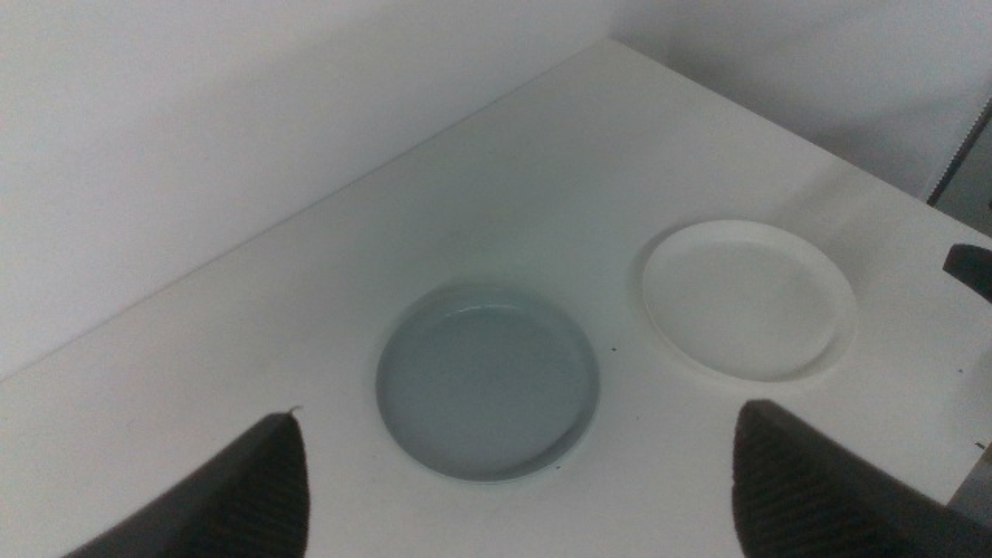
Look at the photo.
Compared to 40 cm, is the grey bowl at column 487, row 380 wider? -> no
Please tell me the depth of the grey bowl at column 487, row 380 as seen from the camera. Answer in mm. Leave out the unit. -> 595
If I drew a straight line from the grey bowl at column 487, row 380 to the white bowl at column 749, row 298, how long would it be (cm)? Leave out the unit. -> 25.0
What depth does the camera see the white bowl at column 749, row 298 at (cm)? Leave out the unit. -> 63.7
